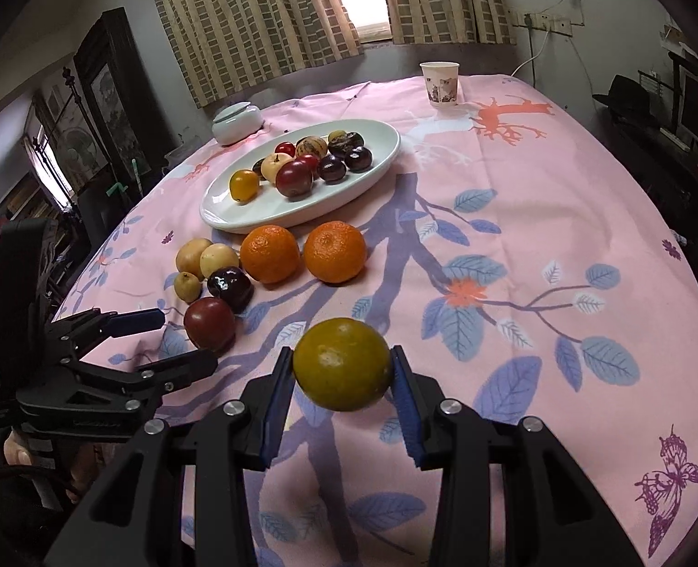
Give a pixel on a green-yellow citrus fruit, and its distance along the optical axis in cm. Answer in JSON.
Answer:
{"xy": [342, 371], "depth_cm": 9.7}

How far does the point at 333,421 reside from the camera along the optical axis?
0.449 feet

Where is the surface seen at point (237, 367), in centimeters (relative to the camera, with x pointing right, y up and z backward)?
(-7.6, -5.7, -17.5)

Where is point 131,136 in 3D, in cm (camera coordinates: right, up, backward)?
(-135.3, 91.8, -118.7)

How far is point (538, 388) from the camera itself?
0.114m

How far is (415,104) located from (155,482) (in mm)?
588

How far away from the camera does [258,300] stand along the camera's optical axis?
0.215m

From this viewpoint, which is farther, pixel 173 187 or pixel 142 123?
pixel 142 123

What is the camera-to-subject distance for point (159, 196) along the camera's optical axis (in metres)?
0.513

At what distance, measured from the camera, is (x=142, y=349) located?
20.8cm

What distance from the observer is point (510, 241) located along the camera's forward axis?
183 millimetres

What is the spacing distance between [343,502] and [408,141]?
0.376 meters

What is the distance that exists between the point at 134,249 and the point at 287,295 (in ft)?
1.184

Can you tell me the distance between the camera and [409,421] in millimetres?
78

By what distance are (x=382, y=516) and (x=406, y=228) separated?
0.198 m

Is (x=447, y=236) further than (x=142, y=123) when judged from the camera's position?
No

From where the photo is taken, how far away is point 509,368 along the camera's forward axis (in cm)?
12.5

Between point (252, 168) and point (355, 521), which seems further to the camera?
point (252, 168)
